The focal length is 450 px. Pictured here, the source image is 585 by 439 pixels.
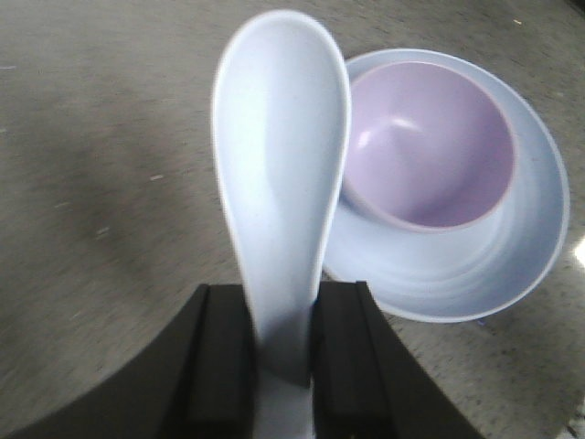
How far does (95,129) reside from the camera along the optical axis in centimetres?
37.4

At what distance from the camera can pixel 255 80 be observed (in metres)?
0.122

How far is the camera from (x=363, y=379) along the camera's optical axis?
0.252 ft

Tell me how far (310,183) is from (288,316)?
0.111 feet

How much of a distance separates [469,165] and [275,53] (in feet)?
0.883

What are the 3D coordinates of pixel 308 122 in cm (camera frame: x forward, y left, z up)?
(12.1, -0.7, 2.1)

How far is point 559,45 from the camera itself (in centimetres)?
45.2

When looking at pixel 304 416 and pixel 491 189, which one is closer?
pixel 304 416

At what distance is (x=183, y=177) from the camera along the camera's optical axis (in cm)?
36.4

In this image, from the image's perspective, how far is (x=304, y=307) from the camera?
10.4 cm

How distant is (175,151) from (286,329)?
0.293m

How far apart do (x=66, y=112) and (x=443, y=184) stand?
0.313 m

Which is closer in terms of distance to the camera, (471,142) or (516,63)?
(471,142)

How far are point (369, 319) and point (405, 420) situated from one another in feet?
0.095

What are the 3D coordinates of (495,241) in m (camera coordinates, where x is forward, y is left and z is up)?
(0.356, -0.167, -0.032)

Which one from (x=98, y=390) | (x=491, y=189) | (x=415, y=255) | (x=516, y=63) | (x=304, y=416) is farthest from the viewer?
(x=516, y=63)

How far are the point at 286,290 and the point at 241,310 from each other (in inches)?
0.47

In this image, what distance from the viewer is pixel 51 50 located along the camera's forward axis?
15.73 inches

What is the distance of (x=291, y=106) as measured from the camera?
0.122m

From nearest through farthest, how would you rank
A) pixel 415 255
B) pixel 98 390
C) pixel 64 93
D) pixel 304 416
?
pixel 98 390
pixel 304 416
pixel 415 255
pixel 64 93

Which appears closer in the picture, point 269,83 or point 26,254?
point 269,83

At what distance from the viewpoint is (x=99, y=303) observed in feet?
1.058

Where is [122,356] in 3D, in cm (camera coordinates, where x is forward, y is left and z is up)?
(31.1, 10.9, -10.6)
